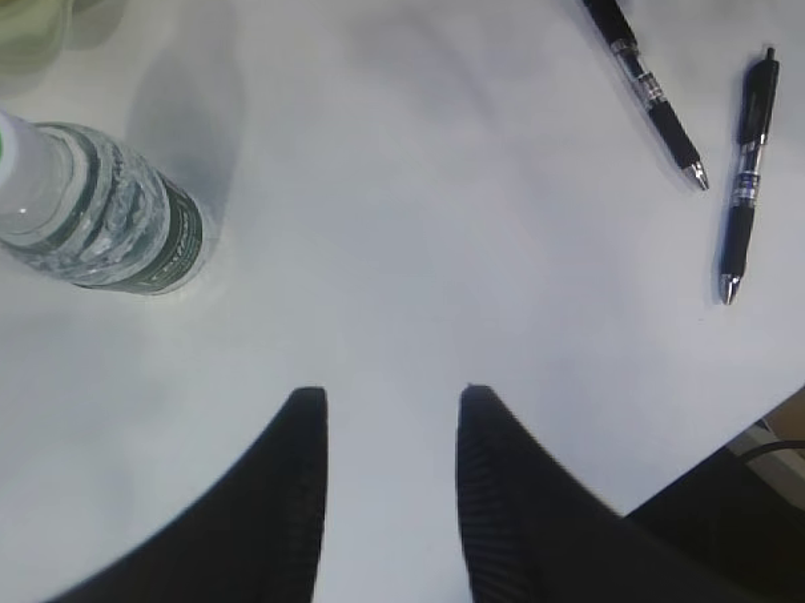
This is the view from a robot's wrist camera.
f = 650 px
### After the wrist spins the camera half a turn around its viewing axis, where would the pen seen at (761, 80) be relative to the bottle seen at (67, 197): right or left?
Left

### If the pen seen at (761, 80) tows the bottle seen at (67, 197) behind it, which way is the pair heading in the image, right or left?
Right

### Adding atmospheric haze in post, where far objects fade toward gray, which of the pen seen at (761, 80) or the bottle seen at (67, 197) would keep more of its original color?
The bottle

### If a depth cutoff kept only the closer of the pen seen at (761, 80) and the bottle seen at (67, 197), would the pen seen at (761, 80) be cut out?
Yes

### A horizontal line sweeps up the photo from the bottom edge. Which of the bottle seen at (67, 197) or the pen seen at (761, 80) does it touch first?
The bottle

